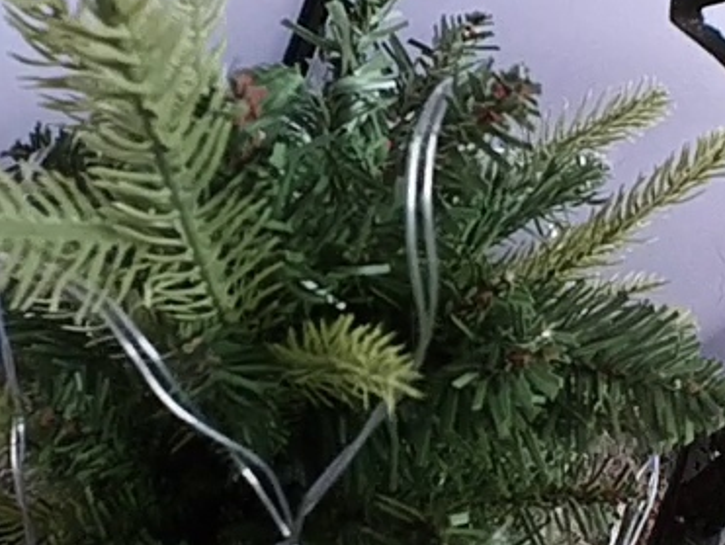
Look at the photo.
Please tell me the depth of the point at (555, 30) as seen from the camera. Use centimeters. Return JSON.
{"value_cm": 75.5}

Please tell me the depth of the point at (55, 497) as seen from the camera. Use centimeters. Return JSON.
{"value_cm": 17.0}

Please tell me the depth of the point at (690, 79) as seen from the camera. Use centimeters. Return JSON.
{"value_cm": 68.6}

